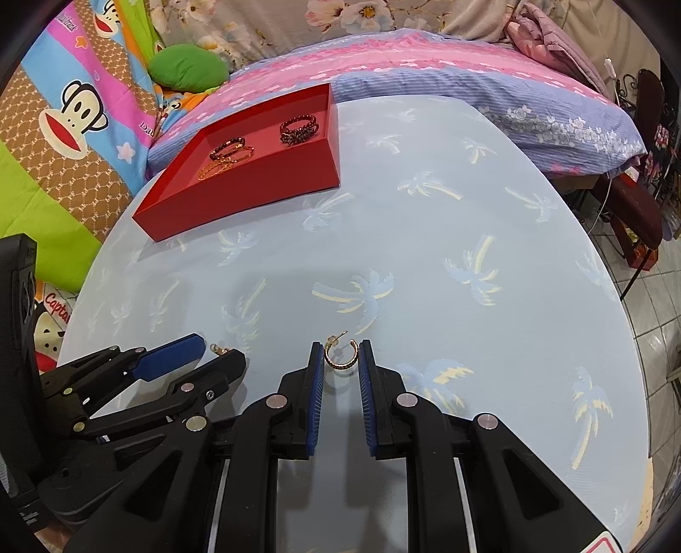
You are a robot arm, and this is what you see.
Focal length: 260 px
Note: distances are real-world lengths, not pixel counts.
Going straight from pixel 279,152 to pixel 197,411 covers 19.3 centimetres.
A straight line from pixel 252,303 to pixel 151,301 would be 13.0 centimetres long.
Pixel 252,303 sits 18.3 centimetres from the camera.
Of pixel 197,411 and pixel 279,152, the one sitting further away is pixel 279,152.
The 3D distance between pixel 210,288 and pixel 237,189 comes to 9.5 centimetres.
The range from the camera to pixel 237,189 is 22.2 centimetres.
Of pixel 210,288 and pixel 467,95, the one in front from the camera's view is pixel 210,288.
